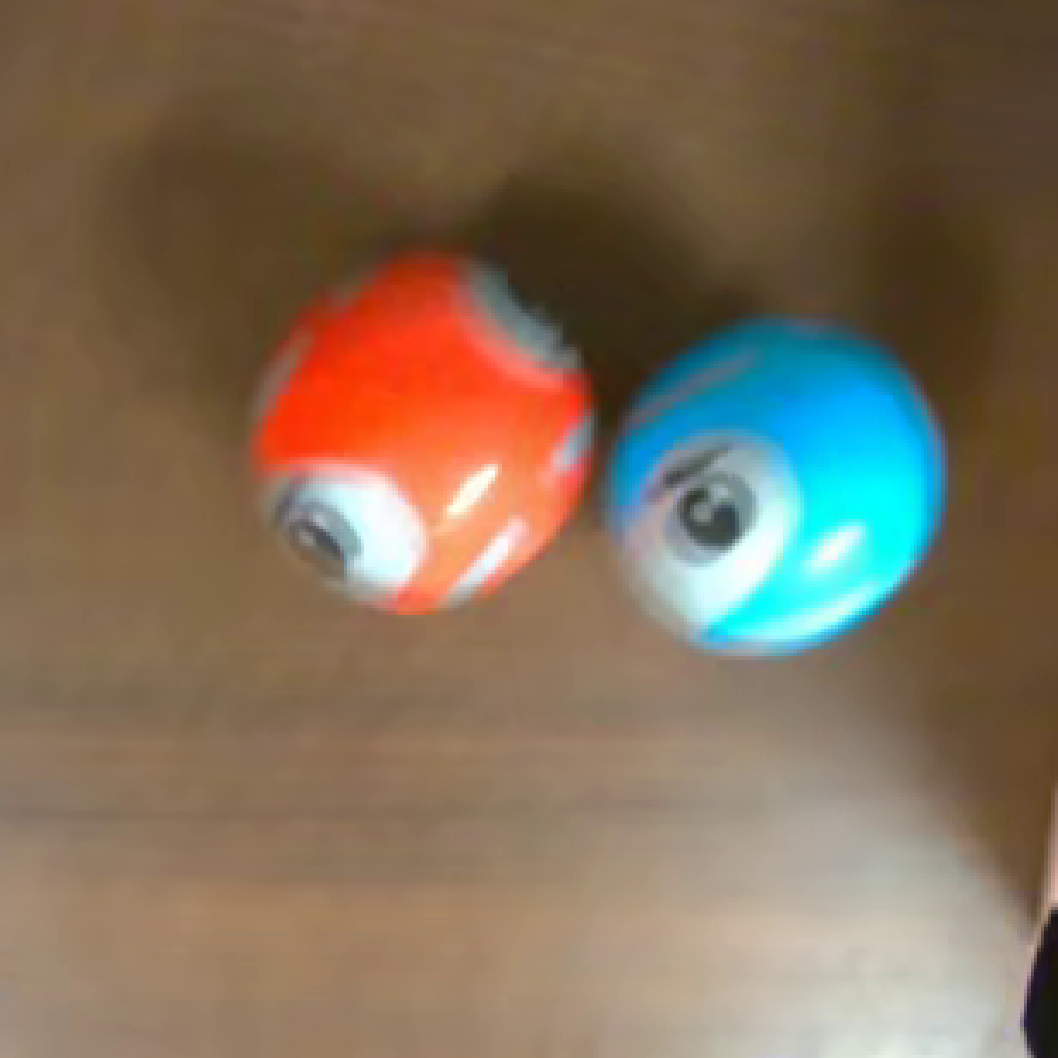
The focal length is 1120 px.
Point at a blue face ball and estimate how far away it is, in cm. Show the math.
Location: (778, 451)
Endpoints: (633, 580), (916, 391)
Size in the image = sqrt((916 - 633)**2 + (580 - 391)**2) = 340 px
True size ~ 6.0 cm
Distance = focal length * true size / size in the image = 1120 * 6.0 / 340 = 19.8 cm
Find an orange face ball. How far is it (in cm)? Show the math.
Location: (420, 455)
Endpoints: (298, 556), (536, 318)
Size in the image = sqrt((536 - 298)**2 + (556 - 318)**2) = 337 px
True size ~ 5.8 cm
Distance = focal length * true size / size in the image = 1120 * 5.8 / 337 = 19.3 cm
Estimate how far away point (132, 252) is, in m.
0.222
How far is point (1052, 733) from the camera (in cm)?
26.4
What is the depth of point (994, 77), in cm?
24.1
